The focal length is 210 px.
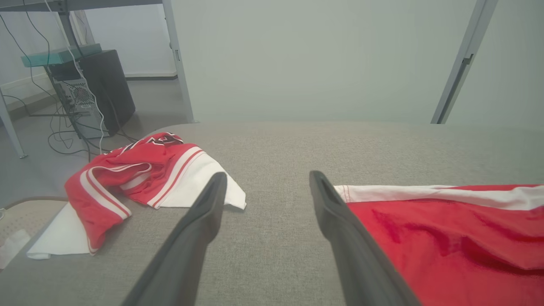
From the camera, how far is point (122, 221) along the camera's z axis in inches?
10.02

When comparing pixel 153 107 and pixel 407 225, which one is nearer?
pixel 407 225

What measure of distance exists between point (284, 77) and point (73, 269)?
74.8 centimetres

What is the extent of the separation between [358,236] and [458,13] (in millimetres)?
941

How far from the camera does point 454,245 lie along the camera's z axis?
0.21 metres

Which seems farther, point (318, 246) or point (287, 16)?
point (287, 16)

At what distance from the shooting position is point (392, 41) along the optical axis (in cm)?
68.2

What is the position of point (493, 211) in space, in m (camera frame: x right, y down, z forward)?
(0.269, 0.057, 0.240)

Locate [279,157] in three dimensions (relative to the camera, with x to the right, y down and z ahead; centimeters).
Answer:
(1.4, -1.3, 37.1)

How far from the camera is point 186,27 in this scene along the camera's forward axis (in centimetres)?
69.2

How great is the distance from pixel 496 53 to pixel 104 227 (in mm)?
1164

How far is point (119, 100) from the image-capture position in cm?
144.7

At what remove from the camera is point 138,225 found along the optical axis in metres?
0.26

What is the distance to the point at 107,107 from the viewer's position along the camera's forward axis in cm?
128.8

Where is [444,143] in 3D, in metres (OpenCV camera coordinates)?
(0.346, -0.041, 0.408)

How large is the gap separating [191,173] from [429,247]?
306 mm

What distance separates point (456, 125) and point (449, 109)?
1.318ft

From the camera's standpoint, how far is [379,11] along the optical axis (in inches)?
25.16

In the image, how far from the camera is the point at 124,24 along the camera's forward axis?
243.1cm

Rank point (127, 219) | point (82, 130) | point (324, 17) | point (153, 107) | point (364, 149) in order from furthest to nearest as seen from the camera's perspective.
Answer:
point (153, 107), point (82, 130), point (324, 17), point (364, 149), point (127, 219)

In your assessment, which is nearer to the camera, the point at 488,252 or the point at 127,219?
the point at 488,252

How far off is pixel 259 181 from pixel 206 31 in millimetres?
640

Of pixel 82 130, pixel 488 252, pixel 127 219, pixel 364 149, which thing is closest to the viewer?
pixel 488 252
